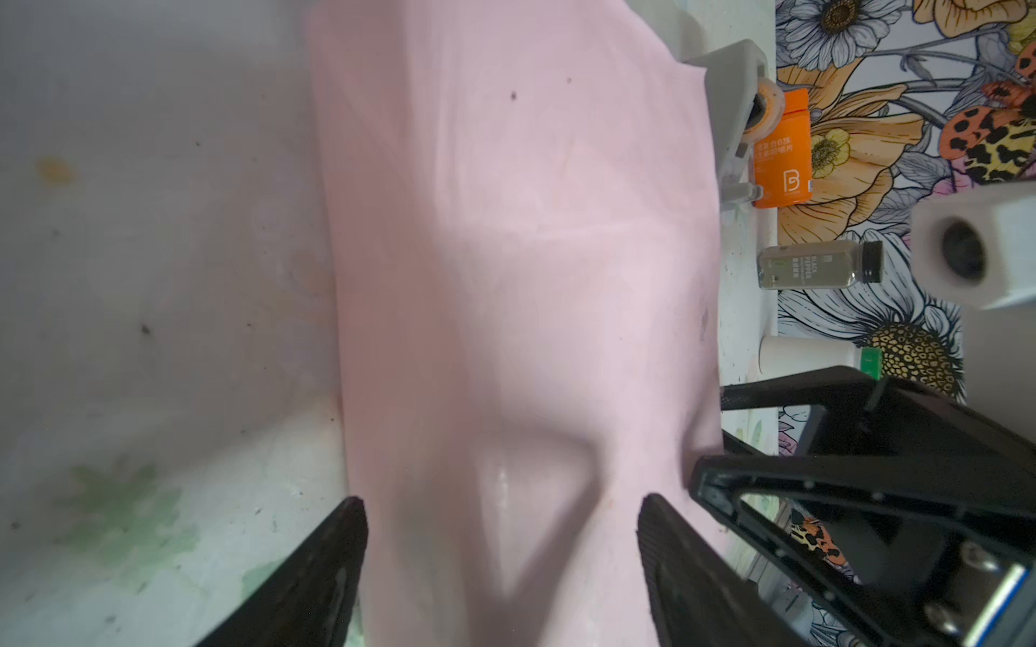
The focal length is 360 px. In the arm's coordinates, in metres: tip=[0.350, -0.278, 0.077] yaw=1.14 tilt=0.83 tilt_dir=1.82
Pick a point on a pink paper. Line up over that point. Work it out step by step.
Pink paper: pixel (516, 144)
Going straight down, the gripper lands at: (393, 452)
Offset right in the image: about -0.015 m, after correcting for the viewing angle (in raw pixels, the point is right of the landing spot)
Offset up in the image: about 0.080 m
Image right, in the arm's axes = (cos(yaw), sin(yaw)) = (cos(1.14), sin(1.14)) = (0.418, 0.909)
Image up, in the arm's axes = (-sin(yaw), cos(yaw)) = (-0.909, 0.418)
Move = offset right * image right + offset up * image up = -0.015 * (0.418, 0.909) + 0.080 * (-0.909, 0.418) = (-0.079, 0.020) m
New position = tip + move = (0.350, -0.278) + (-0.079, 0.020) = (0.271, -0.258) m
Distance to move = sqrt((-0.079)^2 + 0.020^2) = 0.081 m
Already lined up (within 0.02 m)? 0.081 >= 0.02, so no
